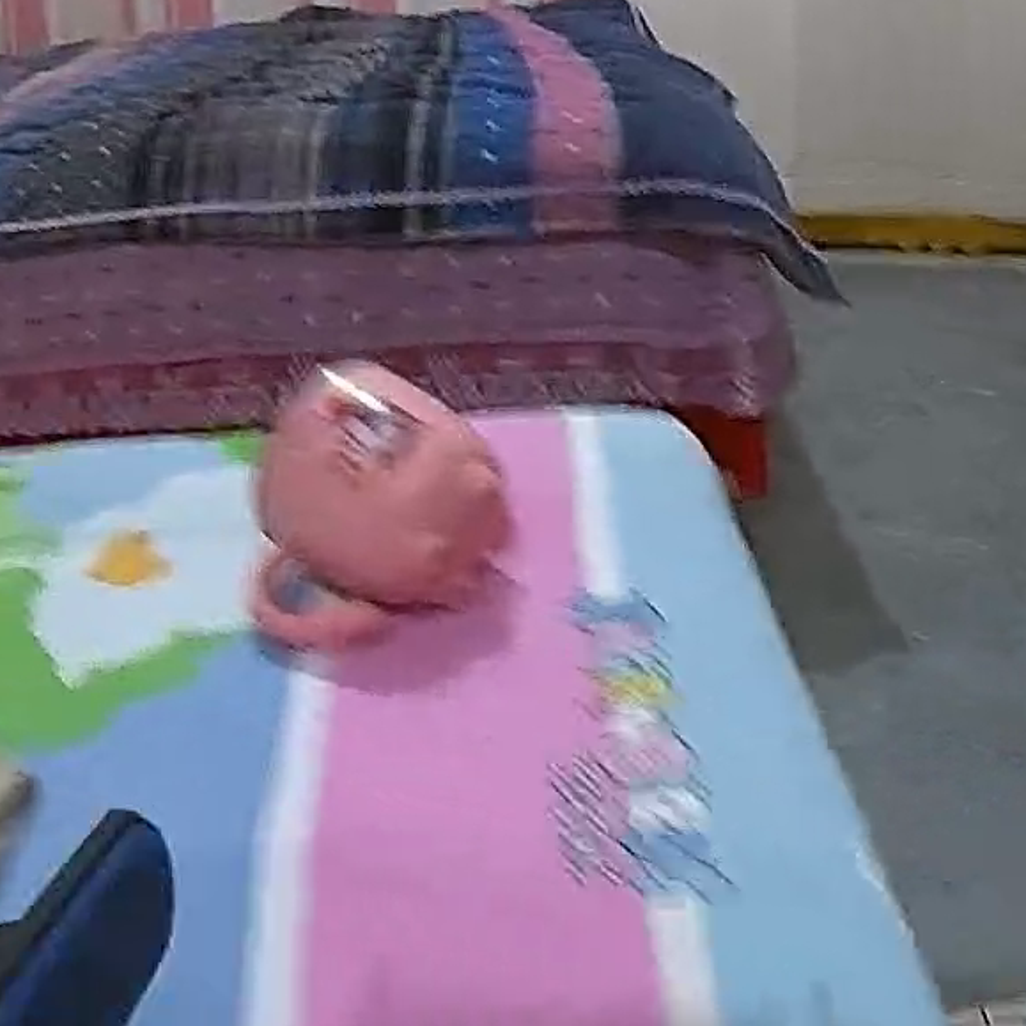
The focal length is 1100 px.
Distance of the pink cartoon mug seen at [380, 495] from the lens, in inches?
~14.2 in
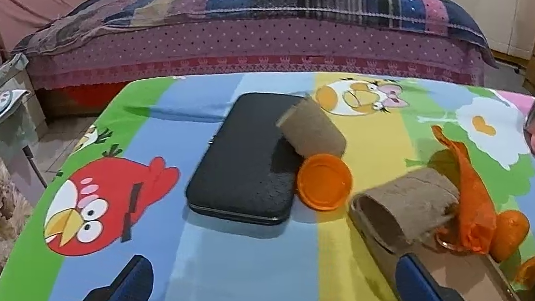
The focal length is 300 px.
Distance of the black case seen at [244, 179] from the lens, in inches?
~8.7 in
